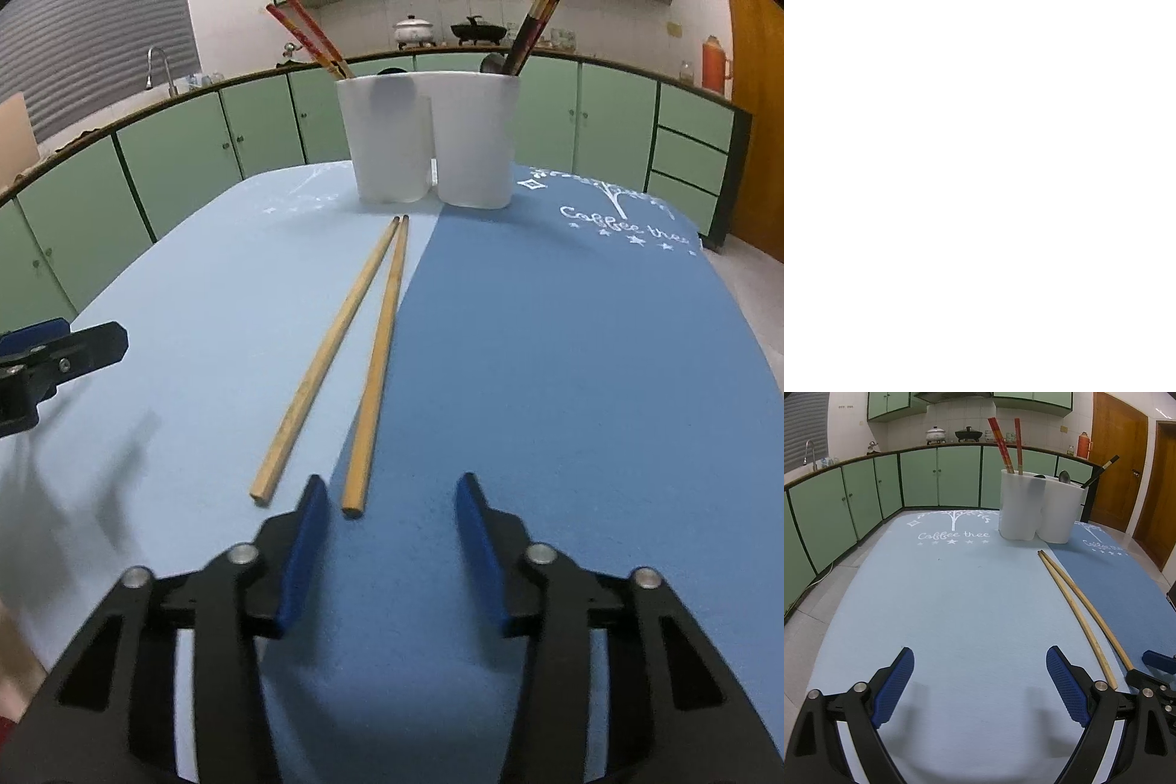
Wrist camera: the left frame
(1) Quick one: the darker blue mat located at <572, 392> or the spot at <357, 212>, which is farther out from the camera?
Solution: spot at <357, 212>
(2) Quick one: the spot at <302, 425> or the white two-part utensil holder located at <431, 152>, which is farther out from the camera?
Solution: white two-part utensil holder located at <431, 152>
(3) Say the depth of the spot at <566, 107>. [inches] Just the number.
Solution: 46.3
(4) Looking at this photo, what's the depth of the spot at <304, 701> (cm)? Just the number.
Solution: 8.2
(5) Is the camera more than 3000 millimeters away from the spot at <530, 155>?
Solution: nope
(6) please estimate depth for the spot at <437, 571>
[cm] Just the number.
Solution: 10.9
